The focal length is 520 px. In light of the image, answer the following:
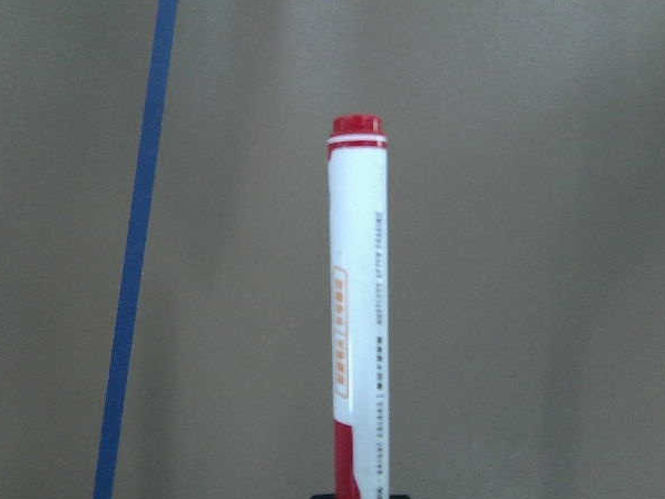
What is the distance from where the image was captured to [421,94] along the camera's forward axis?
0.281 m

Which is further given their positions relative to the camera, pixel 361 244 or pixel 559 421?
pixel 559 421

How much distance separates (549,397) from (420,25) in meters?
0.217

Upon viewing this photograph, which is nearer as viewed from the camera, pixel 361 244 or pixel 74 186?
pixel 361 244

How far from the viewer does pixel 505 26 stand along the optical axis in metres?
0.282

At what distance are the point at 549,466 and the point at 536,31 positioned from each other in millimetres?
241

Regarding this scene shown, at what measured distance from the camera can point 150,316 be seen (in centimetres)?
27.7

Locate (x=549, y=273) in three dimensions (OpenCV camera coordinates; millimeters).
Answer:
(120, 13, 289)

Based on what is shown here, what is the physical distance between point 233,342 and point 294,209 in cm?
7.9

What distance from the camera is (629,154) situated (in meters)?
0.289

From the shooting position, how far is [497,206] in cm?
28.6

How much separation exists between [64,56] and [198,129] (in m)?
0.080

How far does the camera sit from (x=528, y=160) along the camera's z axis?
0.286m

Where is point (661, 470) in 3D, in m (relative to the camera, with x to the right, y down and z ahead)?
(0.188, 0.126, 0.297)

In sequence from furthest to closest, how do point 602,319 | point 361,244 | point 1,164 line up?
point 602,319, point 1,164, point 361,244

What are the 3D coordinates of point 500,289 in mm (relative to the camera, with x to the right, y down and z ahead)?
(93, 22, 288)

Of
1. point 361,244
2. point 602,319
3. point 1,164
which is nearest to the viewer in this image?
point 361,244

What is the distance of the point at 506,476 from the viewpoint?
29.2 centimetres

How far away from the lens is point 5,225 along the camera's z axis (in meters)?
0.271

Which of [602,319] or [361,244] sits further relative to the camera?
[602,319]

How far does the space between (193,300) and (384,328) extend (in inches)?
6.99

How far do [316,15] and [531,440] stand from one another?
262mm

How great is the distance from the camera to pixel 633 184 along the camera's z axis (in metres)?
0.290
